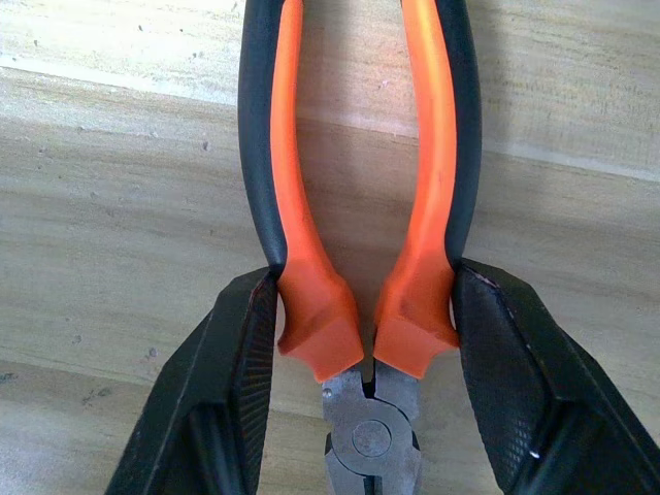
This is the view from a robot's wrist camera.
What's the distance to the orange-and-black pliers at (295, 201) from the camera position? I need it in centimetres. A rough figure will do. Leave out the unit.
9
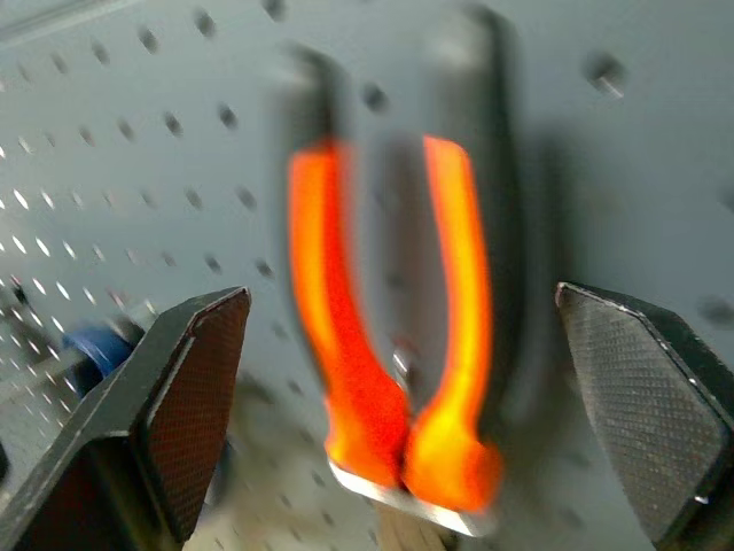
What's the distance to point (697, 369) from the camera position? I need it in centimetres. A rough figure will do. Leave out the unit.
6
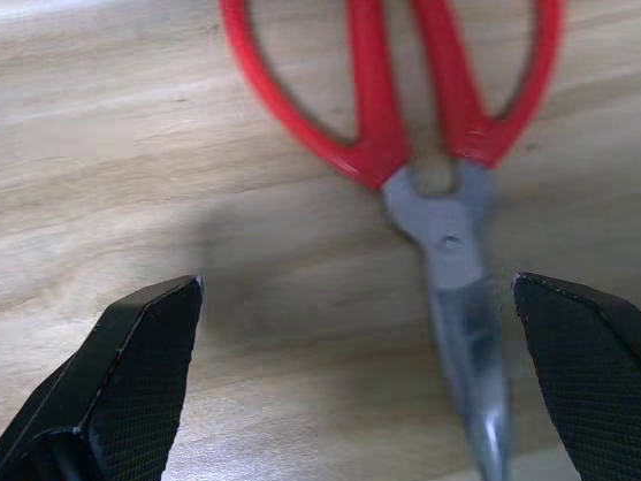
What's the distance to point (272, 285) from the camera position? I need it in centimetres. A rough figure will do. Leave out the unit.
12
